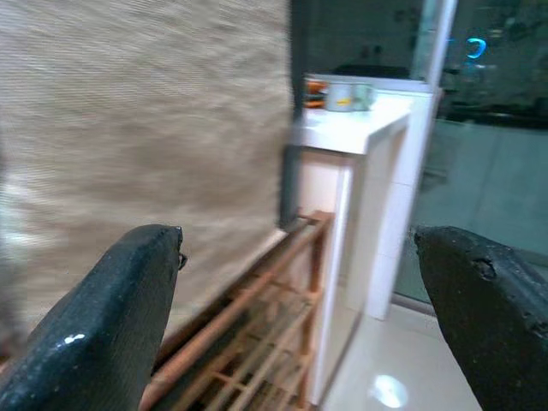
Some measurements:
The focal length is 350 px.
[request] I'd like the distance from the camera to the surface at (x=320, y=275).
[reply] Somewhere near 714 millimetres.
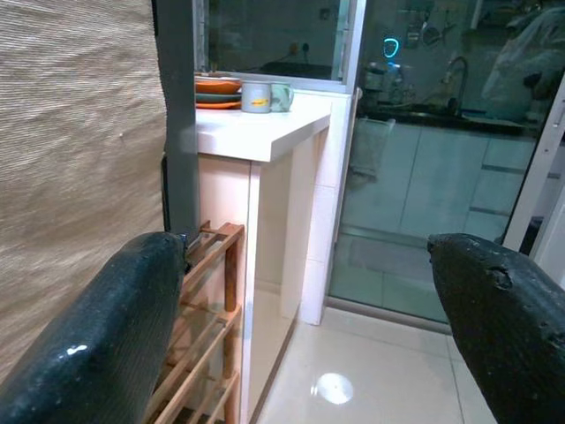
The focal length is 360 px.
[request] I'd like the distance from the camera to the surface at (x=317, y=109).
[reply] Somewhere near 1012 millimetres.
